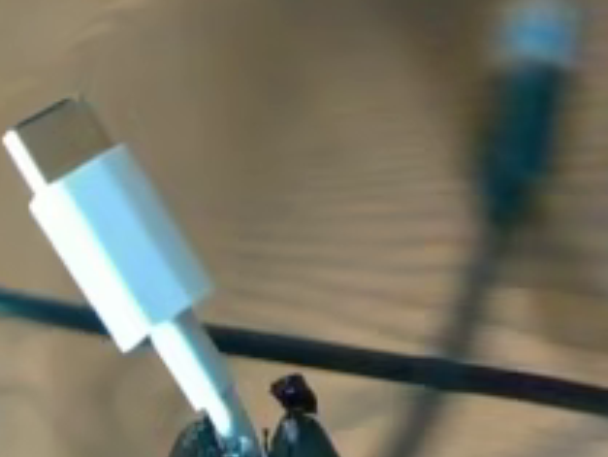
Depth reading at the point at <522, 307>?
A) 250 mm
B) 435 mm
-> A) 250 mm
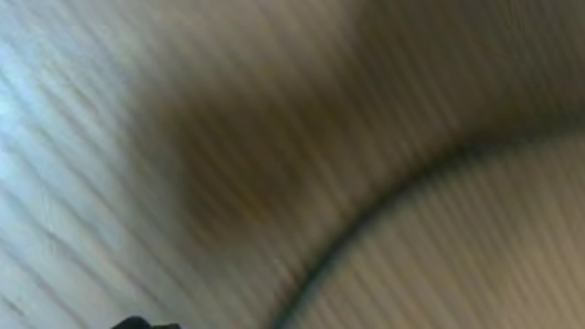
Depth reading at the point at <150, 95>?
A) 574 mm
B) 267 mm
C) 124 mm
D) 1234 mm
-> C) 124 mm
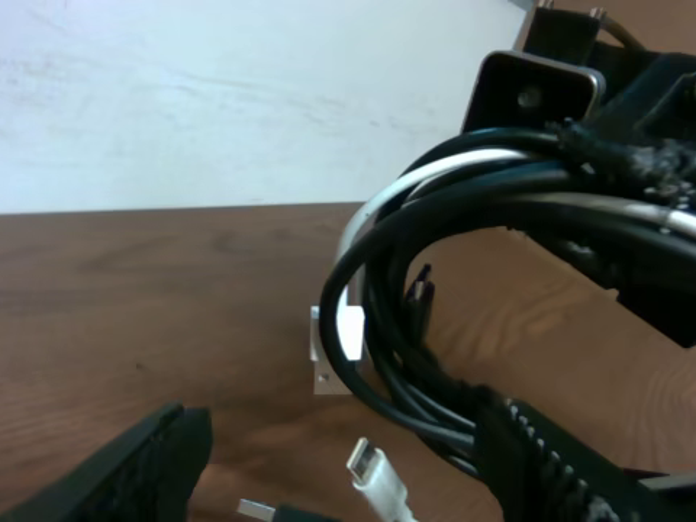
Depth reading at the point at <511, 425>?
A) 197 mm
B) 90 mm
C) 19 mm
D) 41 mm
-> B) 90 mm
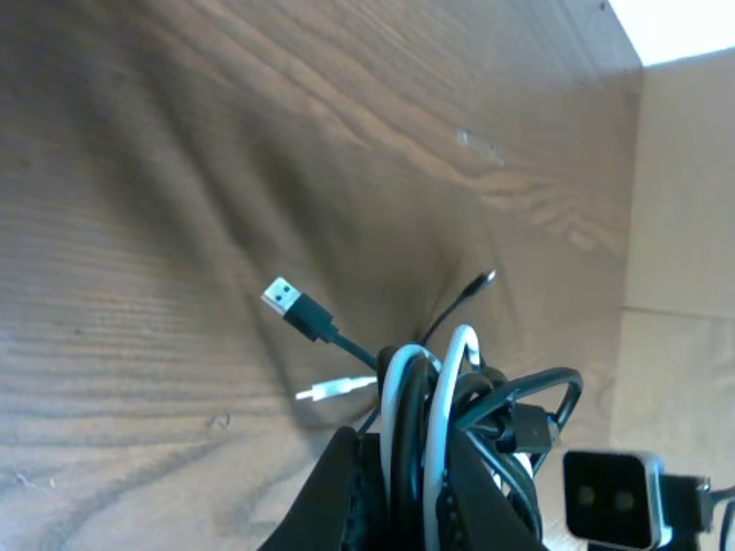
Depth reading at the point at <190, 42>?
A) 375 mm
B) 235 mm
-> B) 235 mm
